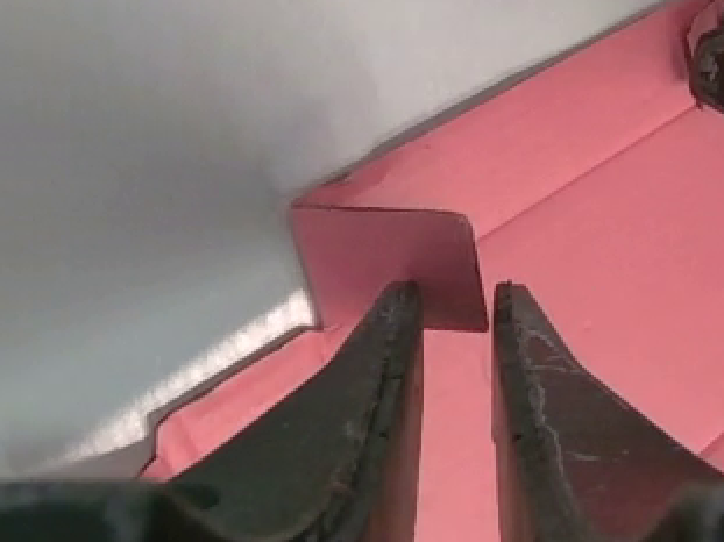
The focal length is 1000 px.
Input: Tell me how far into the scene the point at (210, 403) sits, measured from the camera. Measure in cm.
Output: 15.4 centimetres.
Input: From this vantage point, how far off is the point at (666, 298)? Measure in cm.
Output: 20.8 centimetres.
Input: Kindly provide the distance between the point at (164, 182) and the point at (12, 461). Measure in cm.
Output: 4.2 centimetres.
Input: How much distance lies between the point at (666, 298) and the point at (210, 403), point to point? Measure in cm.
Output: 10.3 centimetres.
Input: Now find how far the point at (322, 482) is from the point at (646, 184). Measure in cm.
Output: 13.6 centimetres.
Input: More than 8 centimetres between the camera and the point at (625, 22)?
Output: Yes.
